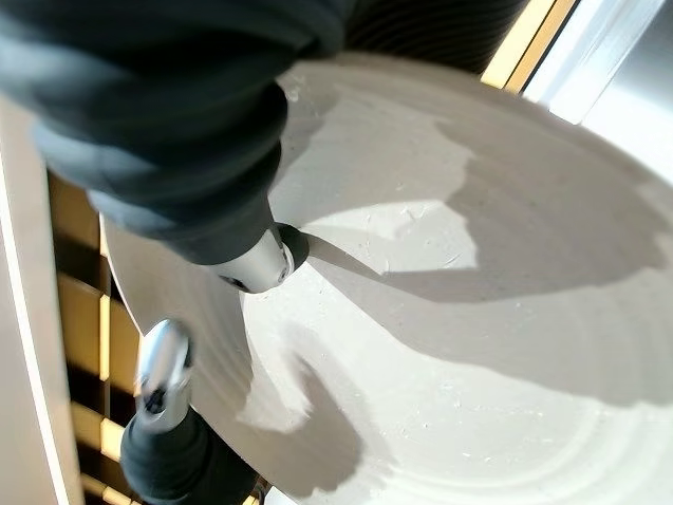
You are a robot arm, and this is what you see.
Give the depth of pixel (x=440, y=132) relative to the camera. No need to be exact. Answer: 10 cm, roughly.
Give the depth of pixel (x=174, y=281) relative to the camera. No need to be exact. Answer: 16 cm, roughly.
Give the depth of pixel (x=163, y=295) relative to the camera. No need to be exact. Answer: 16 cm, roughly.
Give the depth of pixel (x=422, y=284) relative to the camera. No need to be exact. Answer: 14 cm, roughly.
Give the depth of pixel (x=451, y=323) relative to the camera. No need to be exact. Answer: 15 cm, roughly.
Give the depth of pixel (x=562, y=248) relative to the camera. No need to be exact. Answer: 11 cm, roughly.
